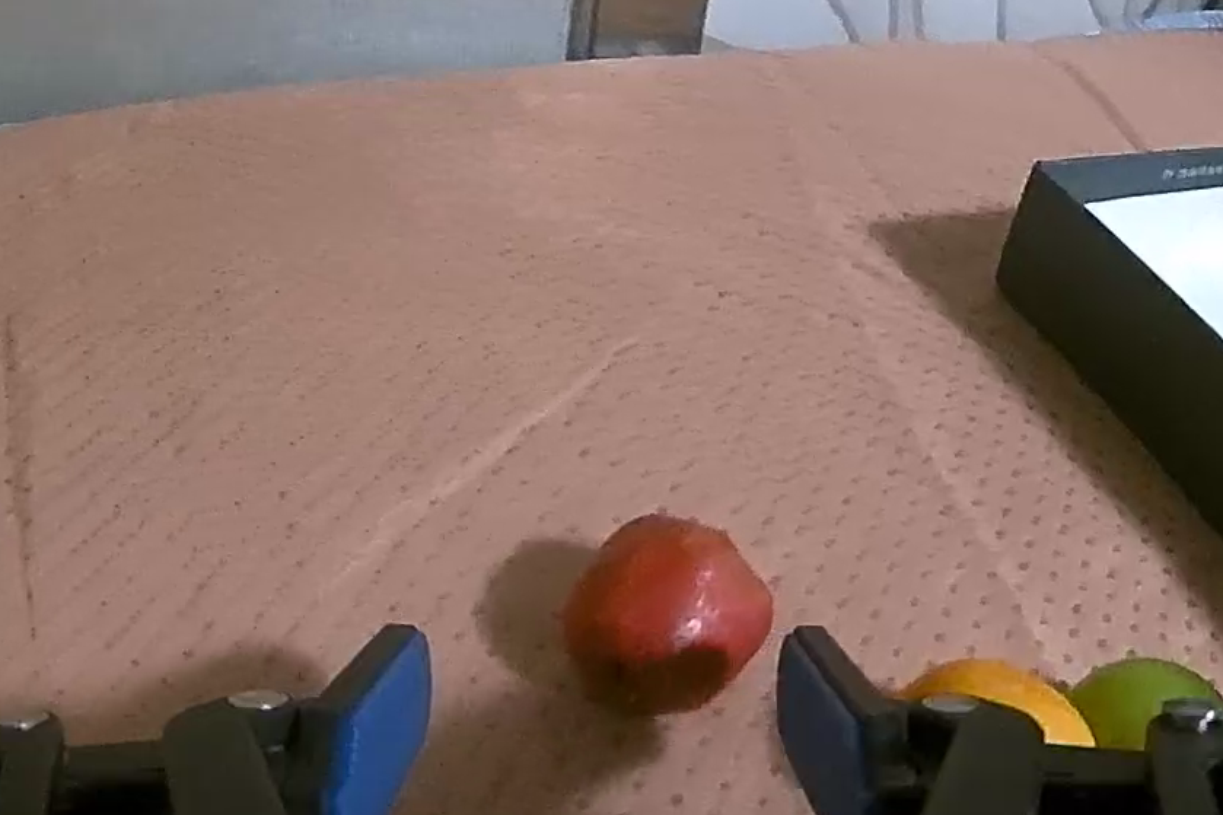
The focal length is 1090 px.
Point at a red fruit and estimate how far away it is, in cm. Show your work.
Position in the image: (668, 611)
Opposite edges: (588, 691), (734, 545)
Size in pixels = √((734 - 588)² + (691 - 545)²) = 206 px
Physical size ≈ 3.6 cm
Depth = focal length · physical size / size in pixels = 1090 · 3.6 / 206 = 19.0 cm
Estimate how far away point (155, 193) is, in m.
0.300
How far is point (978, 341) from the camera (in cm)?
28.8
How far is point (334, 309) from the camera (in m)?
0.268
